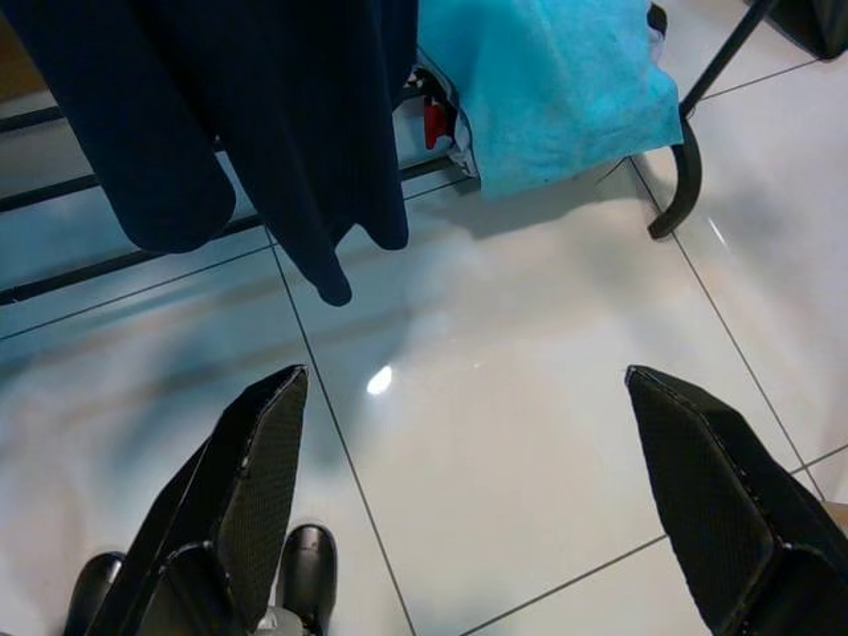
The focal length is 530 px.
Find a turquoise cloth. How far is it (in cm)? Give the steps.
Location: (563, 92)
Edges: (460, 99), (648, 41)
Apparent size = sqrt((648 - 460)**2 + (99 - 41)**2) = 197 px
Actual size ~ 24.7 cm
Depth = focal length * actual size / apparent size = 530 * 24.7 / 197 = 66.5 cm
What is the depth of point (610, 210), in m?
0.872
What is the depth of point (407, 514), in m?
0.677
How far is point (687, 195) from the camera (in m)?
0.779
